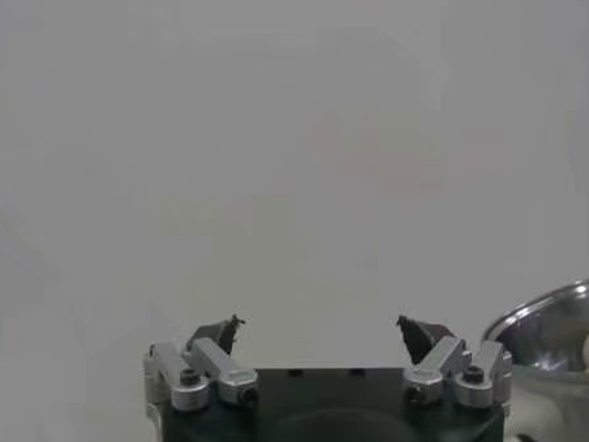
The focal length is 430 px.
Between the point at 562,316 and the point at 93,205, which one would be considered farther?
the point at 93,205

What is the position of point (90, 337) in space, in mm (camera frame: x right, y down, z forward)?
(-297, 168, 619)

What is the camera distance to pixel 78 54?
0.61 meters

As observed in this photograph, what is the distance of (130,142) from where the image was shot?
61.9 centimetres

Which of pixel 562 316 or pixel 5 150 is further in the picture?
pixel 5 150

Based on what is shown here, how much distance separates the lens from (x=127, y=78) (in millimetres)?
618

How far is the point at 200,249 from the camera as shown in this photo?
627 mm

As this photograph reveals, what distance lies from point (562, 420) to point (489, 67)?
53.2cm

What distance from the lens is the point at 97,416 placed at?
2.040 ft

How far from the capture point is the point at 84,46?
2.009 feet

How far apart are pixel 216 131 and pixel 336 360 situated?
0.38 metres

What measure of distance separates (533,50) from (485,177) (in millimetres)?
215

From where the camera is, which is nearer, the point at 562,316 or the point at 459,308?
the point at 562,316

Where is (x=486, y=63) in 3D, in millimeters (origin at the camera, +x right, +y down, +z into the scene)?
(295, -242, 657)

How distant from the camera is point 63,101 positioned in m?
0.61

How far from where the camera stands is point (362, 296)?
637 mm

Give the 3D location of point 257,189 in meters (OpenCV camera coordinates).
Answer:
(-0.054, -0.046, 0.632)

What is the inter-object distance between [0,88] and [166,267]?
34.3 centimetres

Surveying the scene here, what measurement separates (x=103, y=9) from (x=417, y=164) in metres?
0.51

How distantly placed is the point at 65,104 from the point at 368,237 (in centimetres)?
47.6

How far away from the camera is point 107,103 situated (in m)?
0.62
